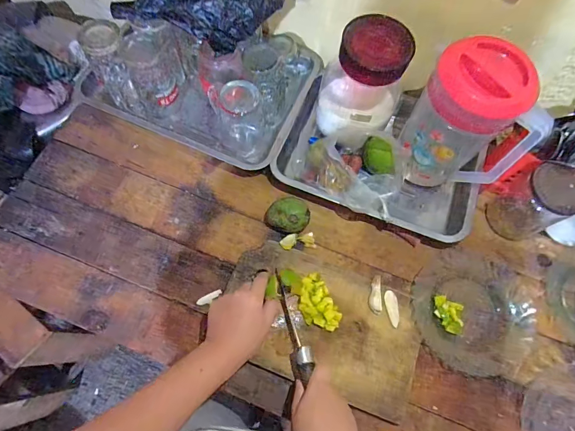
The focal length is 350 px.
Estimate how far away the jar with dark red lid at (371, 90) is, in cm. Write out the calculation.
Edges: (385, 15), (340, 146)
True size ≈ 21.4 cm
Size in pixels = √((385 − 340)² + (146 − 15)²) = 139 px
Depth = focal length × true size / size in pixels = 350 × 21.4 / 139 = 53.9 cm
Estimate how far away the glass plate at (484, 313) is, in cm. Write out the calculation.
Edges: (471, 254), (471, 376)
True size ≈ 18.9 cm
Size in pixels = 376 − 254 = 122 px
Depth = focal length × true size / size in pixels = 350 × 18.9 / 122 = 54.2 cm
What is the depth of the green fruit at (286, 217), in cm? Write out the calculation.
Edges: (264, 216), (310, 216)
True size ≈ 7.6 cm
Size in pixels = 310 − 264 = 46 px
Depth = focal length × true size / size in pixels = 350 × 7.6 / 46 = 57.8 cm
